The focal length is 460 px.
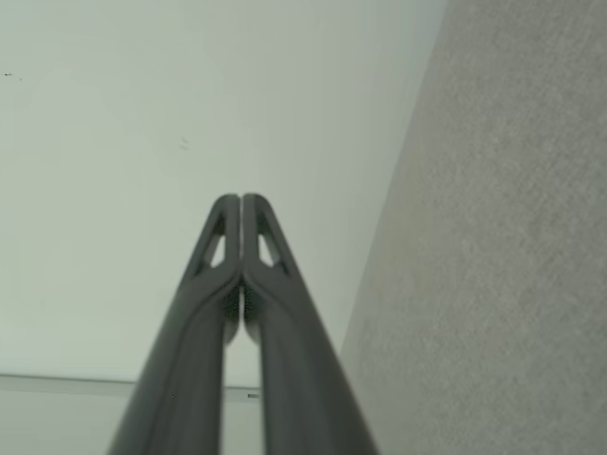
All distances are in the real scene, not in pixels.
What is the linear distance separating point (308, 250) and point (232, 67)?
1.118 ft

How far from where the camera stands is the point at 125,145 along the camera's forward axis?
62.7 centimetres

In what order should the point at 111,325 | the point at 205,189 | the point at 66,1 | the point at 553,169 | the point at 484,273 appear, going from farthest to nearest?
the point at 111,325
the point at 205,189
the point at 66,1
the point at 484,273
the point at 553,169

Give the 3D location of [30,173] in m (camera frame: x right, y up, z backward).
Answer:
(-0.421, 0.082, -0.642)

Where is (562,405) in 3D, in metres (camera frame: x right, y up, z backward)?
(0.108, -0.075, -0.213)

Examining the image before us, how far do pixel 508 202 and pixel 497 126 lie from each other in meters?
0.04

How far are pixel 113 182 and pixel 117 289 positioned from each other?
243mm

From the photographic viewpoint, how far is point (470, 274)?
0.29 m

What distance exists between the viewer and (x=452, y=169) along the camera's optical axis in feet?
1.03

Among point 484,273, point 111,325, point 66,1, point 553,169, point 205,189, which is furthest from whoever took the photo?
point 111,325

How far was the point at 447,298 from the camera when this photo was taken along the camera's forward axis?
12.44 inches

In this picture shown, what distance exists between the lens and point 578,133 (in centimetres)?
20.3

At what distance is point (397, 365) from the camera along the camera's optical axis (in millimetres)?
401

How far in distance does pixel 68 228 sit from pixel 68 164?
131mm

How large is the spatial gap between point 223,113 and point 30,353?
70.0 centimetres

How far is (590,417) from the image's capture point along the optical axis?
199mm

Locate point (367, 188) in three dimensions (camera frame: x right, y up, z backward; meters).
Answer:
(0.096, 0.062, -0.707)

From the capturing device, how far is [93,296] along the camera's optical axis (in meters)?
0.82

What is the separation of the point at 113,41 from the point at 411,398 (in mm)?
512

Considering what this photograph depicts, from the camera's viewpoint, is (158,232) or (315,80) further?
(158,232)

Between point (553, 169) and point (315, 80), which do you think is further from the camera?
point (315, 80)

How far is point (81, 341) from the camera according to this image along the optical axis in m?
0.90
